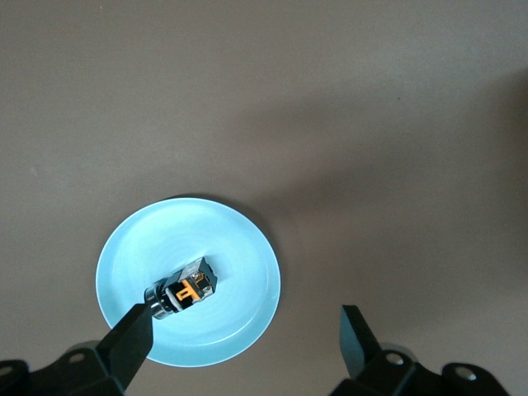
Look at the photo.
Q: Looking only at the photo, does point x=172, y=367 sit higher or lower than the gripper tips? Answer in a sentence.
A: Point x=172, y=367 is lower in the photo.
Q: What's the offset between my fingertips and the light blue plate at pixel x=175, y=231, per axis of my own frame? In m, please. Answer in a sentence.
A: In gripper coordinates, the offset from the fingertips to the light blue plate is 0.081m left, 0.019m up and 0.158m forward.
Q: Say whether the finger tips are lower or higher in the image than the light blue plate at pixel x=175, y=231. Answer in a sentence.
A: In the image, the finger tips appear lower than the light blue plate at pixel x=175, y=231.
